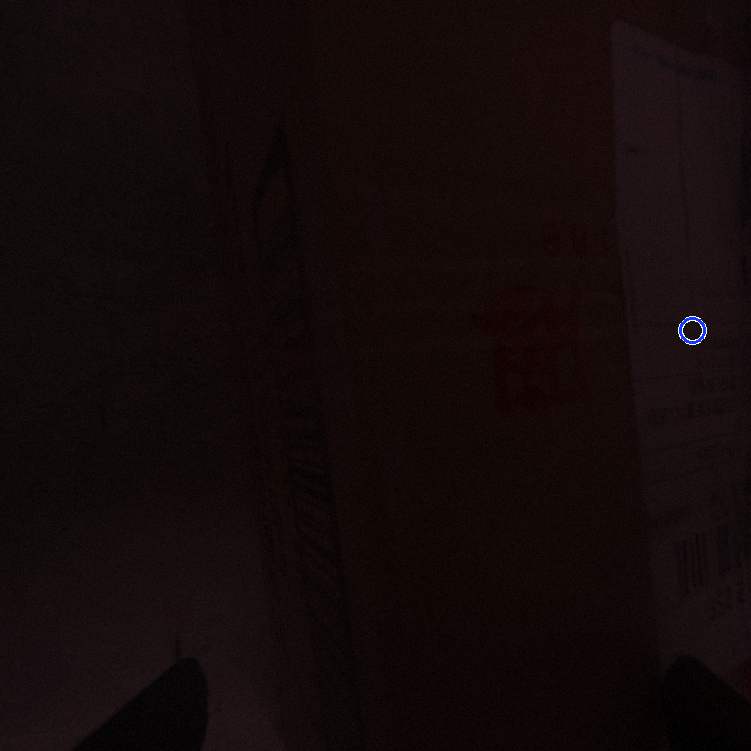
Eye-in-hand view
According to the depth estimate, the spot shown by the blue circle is 97 mm from the camera.
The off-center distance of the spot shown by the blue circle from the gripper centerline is 55 mm right.
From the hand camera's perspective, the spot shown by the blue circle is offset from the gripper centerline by 58 mm up.
